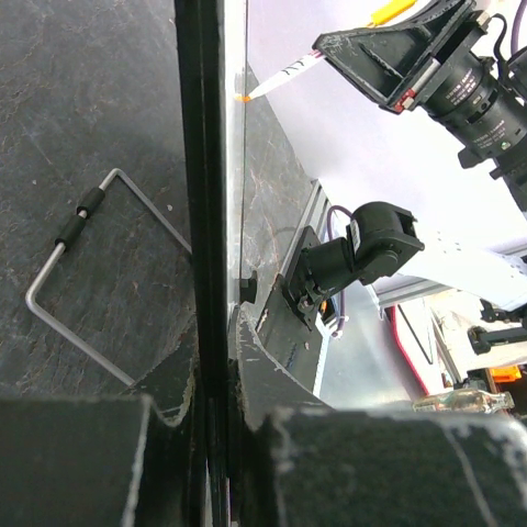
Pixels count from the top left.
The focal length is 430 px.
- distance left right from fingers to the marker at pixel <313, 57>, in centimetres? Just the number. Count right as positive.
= 8.3
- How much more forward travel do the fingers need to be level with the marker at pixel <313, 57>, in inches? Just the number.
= 11.8
